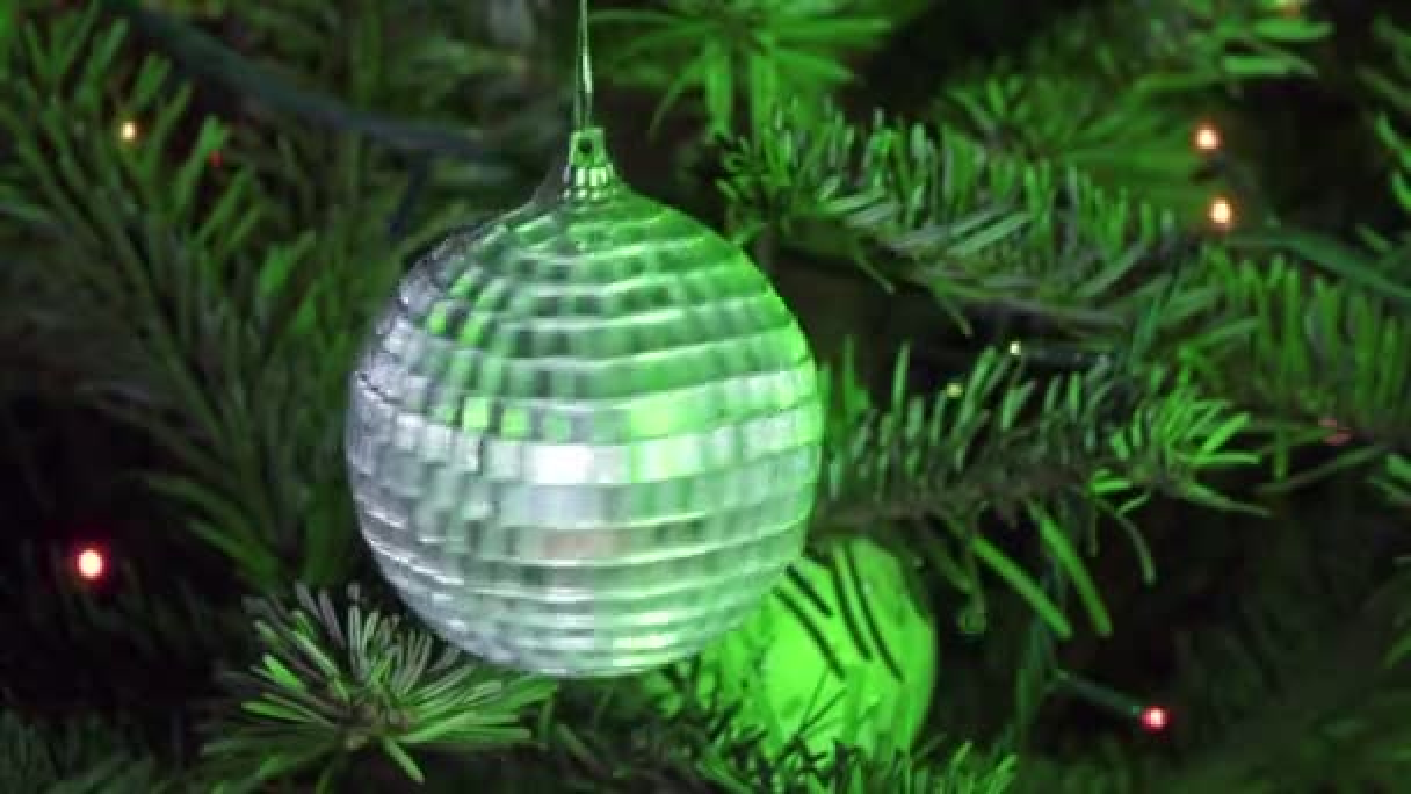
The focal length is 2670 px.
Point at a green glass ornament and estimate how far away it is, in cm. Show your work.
Pixel: (827, 658)
Edge pixels: (667, 711), (931, 621)
Size in the image = sqrt((931 - 667)^2 + (711 - 621)^2) = 279 px
Real size: about 4.2 cm
Distance from the camera = focal length * real size / size in the image = 2670 * 4.2 / 279 = 40.2 cm
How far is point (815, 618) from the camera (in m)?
0.40
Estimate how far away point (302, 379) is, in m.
0.41
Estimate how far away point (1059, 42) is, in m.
0.46
